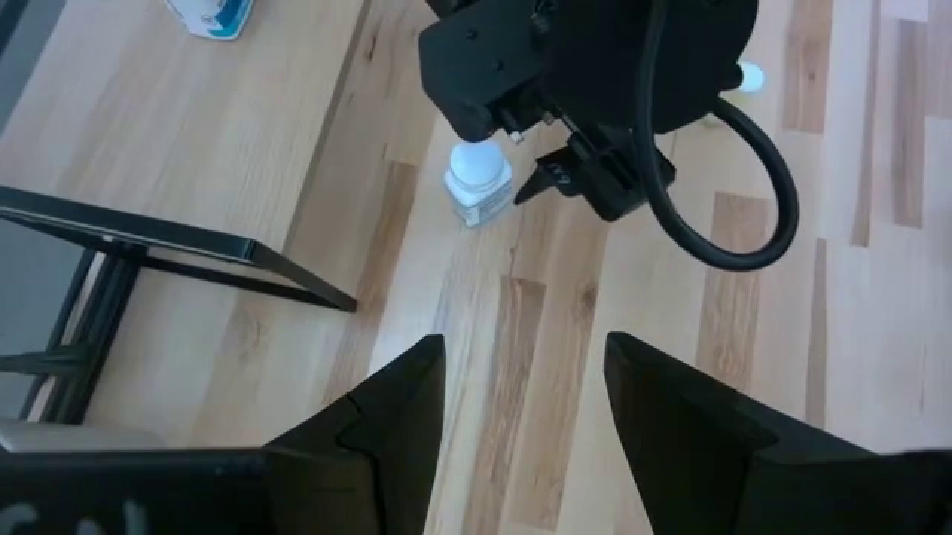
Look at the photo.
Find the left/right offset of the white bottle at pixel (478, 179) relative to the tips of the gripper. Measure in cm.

Left: 1.3 cm

